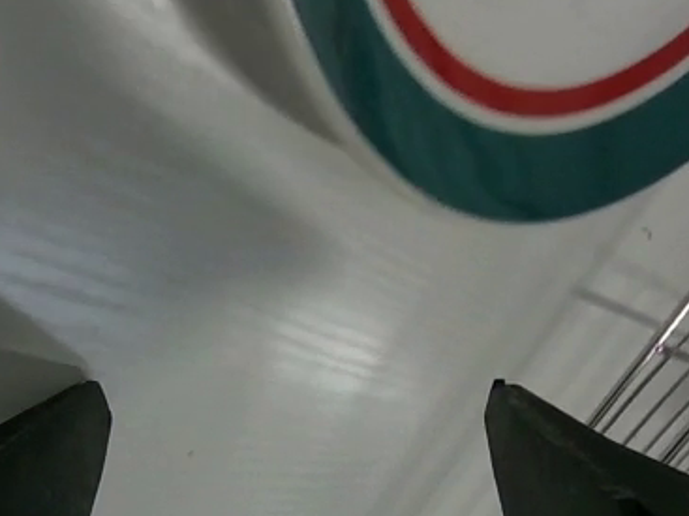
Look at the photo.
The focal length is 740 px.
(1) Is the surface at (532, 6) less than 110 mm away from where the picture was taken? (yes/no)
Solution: no
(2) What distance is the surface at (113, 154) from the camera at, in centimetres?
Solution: 12.1 cm, roughly.
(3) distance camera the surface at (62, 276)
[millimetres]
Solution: Approximately 127 mm.
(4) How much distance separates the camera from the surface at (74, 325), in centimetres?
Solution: 13.4 cm from the camera.
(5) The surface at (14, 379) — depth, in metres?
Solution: Looks like 0.132 m.
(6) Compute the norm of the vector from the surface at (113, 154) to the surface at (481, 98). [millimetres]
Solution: Roughly 76 mm.
